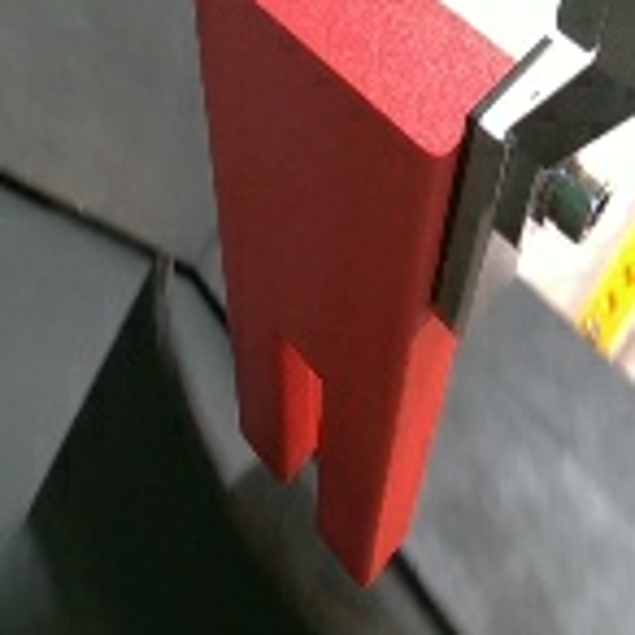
Question: Check which of point (289, 158) and point (632, 202) is farther from the camera.
Answer: Point (632, 202).

Question: Next: point (250, 58) or point (567, 197), which is closer to the camera?
Answer: Point (567, 197).

Question: What's the 3D distance point (441, 606) to point (345, 15) (centimetres)?
Answer: 27.2 centimeters.

Question: what is distance of point (441, 606) to the camera
I need it in centimetres.
Answer: 36.6 centimeters.

Question: Quick one: depth of point (197, 463) (centimetres)?
Answer: 17.7 centimeters.

Question: Could you estimate how far point (345, 15) is from the camera (centimetres)?
Answer: 16.2 centimeters.

Question: how far apart point (197, 463) and point (250, 58)
I need it in centimetres.
Answer: 8.0 centimeters.

